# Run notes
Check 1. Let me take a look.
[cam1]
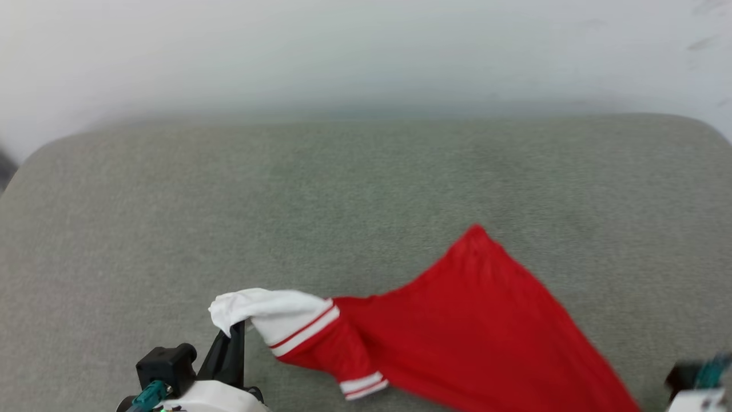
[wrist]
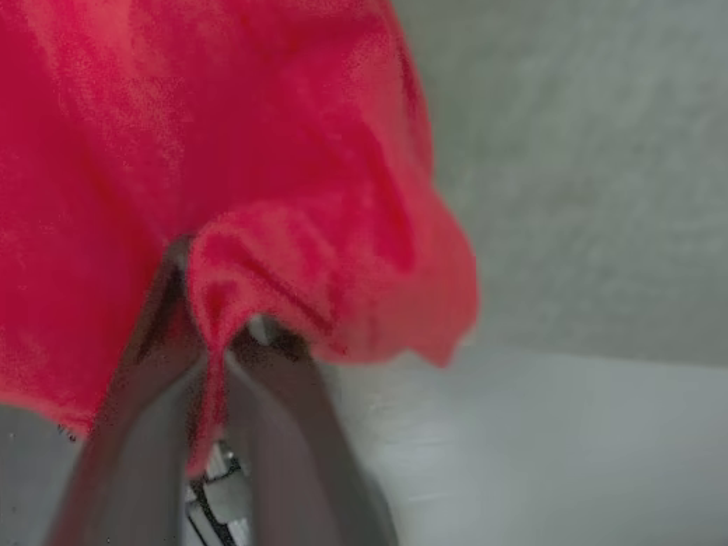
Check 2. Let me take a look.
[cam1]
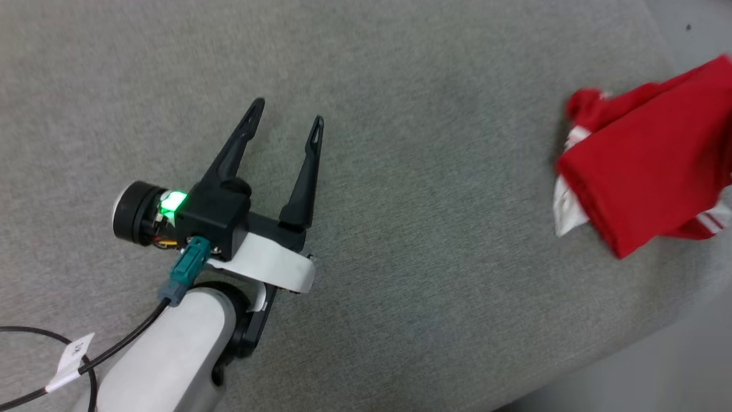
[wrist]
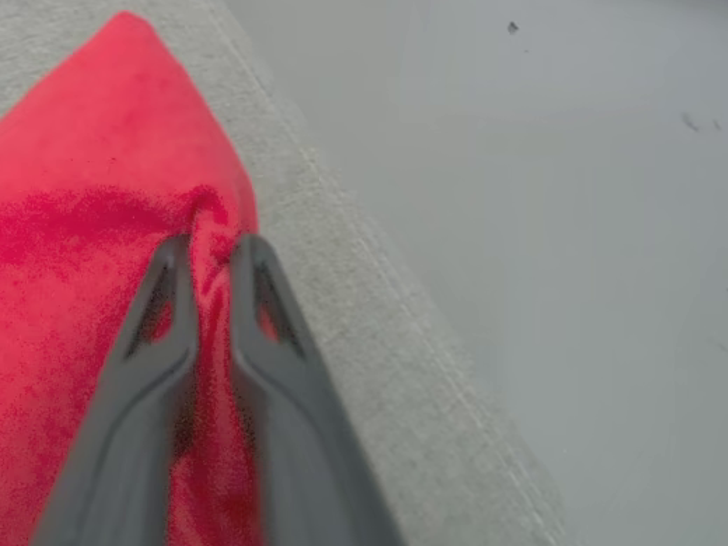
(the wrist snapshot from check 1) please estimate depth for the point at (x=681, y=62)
It's roughly 9.8 cm from the lens.
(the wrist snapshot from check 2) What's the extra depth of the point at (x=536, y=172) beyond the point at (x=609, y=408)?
9.3 cm, approximately.
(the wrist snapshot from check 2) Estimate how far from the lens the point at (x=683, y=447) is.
The point at (x=683, y=447) sits about 60.5 cm away.
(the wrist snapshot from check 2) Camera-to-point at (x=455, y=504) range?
Estimated at 18.7 cm.
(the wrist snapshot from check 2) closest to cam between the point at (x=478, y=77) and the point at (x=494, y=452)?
That's the point at (x=494, y=452).
